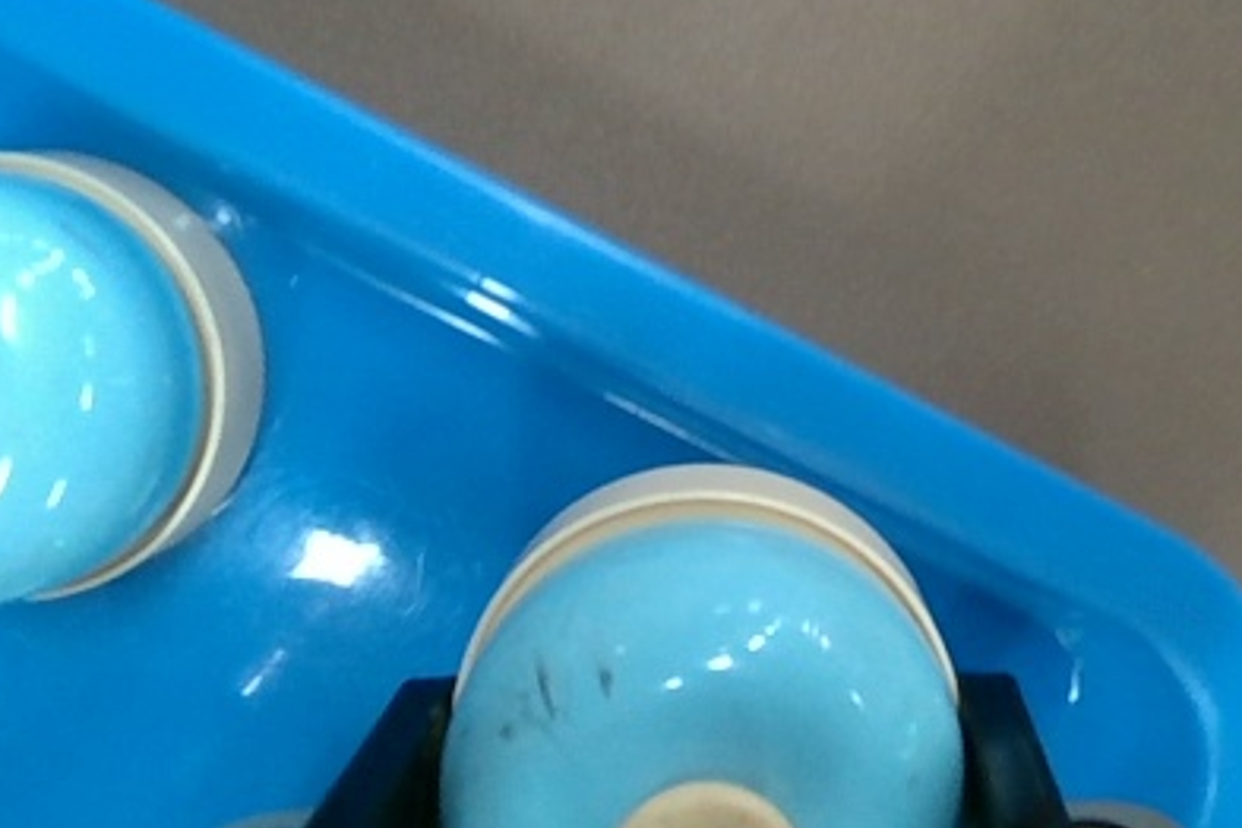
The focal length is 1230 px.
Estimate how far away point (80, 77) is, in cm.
15.0
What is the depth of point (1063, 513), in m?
0.156
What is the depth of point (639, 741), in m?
0.118
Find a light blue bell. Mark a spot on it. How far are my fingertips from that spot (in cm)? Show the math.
Where the fingertips would meet: pixel (707, 725), depth ~ 16.4 cm
Light blue bell: pixel (703, 734), depth ~ 11.8 cm
Forward = object depth - fingertip depth = 11.8 - 16.4 = -4.6 cm
Right of the fingertips ~ 0.3 cm
Down from the fingertips ~ -1.6 cm
Distance = sqrt(forward**2 + right**2 + down**2) = sqrt((-4.6)**2 + 0.3**2 + (-1.6)**2) = 4.9 cm
